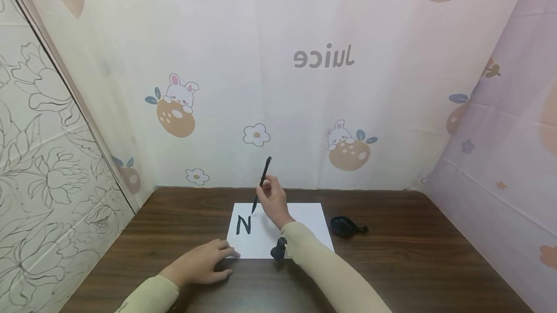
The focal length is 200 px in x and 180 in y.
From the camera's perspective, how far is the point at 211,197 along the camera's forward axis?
73.2cm

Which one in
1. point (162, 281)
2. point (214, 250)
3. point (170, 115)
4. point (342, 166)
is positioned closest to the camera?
point (162, 281)

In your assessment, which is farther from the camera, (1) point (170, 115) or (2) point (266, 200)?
(1) point (170, 115)

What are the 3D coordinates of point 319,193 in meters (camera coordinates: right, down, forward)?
(0.176, 0.147, 0.742)

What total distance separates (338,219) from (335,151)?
24.1cm

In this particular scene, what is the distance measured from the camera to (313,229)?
102.2 centimetres

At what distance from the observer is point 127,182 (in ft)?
2.00

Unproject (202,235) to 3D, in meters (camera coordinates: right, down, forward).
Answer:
(-0.200, 0.252, 0.587)

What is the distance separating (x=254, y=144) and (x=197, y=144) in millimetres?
185

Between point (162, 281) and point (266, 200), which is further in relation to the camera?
point (266, 200)

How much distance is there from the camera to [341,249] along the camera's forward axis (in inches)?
21.40

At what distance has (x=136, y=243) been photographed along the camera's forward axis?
563mm

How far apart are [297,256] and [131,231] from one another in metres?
0.50

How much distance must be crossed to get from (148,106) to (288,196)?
1.858 ft

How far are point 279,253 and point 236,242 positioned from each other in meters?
0.15

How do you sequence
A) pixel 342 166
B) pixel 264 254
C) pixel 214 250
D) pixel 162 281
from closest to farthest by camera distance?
1. pixel 162 281
2. pixel 214 250
3. pixel 264 254
4. pixel 342 166

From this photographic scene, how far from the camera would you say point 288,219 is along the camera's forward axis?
0.52 m

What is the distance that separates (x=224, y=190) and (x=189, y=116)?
1.075 feet

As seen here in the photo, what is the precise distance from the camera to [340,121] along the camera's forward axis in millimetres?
619

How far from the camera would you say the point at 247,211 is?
66.4cm

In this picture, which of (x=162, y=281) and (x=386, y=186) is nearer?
(x=162, y=281)

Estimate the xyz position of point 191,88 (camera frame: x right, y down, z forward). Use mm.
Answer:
(-213, -202, 541)

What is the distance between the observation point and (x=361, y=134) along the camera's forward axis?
0.62m
